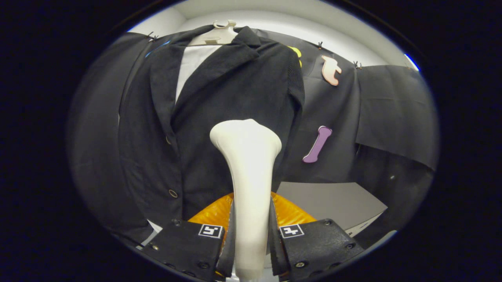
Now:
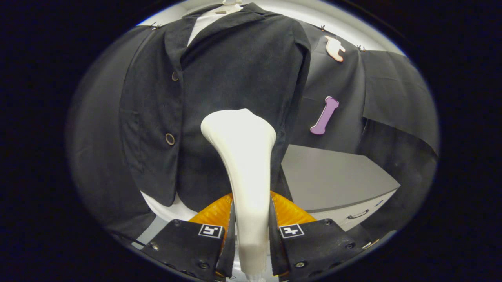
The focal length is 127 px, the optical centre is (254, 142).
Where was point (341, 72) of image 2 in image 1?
[336, 97]
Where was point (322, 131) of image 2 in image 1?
[315, 159]
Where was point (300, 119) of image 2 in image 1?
[293, 150]
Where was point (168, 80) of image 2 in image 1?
[162, 143]
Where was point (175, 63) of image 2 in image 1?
[165, 125]
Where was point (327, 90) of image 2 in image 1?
[321, 117]
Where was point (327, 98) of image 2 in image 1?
[320, 127]
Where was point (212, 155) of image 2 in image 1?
hidden
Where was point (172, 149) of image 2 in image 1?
[176, 201]
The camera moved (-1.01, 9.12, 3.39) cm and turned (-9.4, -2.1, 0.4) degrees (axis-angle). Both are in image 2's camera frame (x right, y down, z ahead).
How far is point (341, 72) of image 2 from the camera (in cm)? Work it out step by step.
In image 1: (336, 97)
Lens distortion: too large to triangulate
Depth by eye ≈ 55.9 cm
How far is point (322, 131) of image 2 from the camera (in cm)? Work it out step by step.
In image 1: (315, 159)
Lens distortion: too large to triangulate
Depth by eye ≈ 78.5 cm
